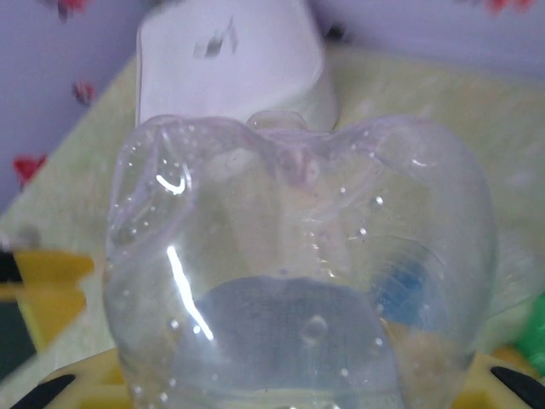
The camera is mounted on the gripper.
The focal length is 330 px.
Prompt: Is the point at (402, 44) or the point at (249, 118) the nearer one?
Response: The point at (249, 118)

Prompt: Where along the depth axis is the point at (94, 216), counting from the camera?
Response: 47.6 centimetres

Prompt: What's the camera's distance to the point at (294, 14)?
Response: 38.7 centimetres

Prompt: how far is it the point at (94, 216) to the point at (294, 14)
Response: 38.2 centimetres

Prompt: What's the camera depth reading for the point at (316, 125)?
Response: 38.7 centimetres

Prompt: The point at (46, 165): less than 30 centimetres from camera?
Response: Nope

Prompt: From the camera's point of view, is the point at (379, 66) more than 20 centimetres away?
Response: Yep

